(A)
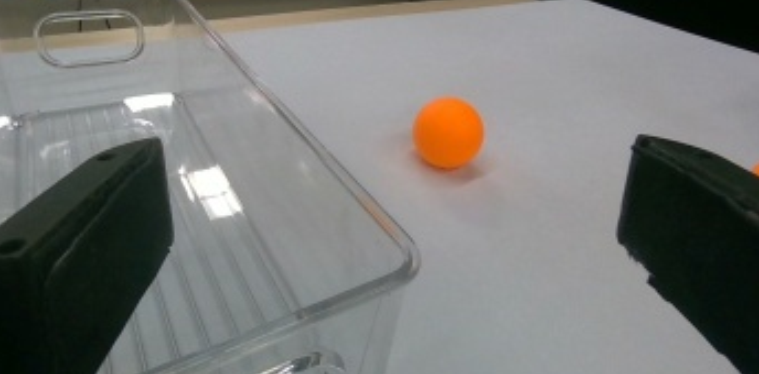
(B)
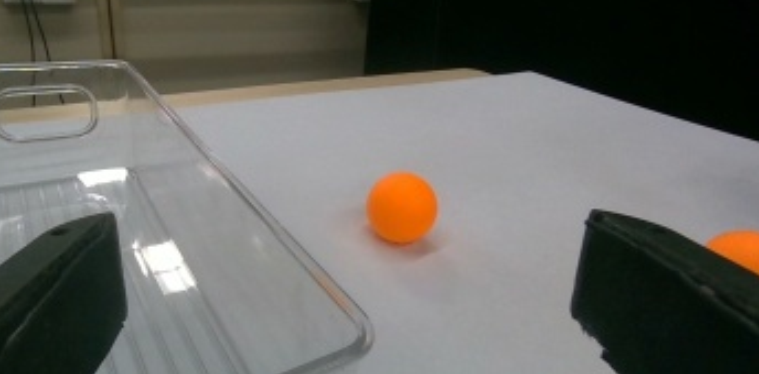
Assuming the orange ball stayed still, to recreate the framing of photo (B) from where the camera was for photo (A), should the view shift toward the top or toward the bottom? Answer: toward the top
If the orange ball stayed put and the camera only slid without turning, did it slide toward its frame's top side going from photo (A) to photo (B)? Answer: yes
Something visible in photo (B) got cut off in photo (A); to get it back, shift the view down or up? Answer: up
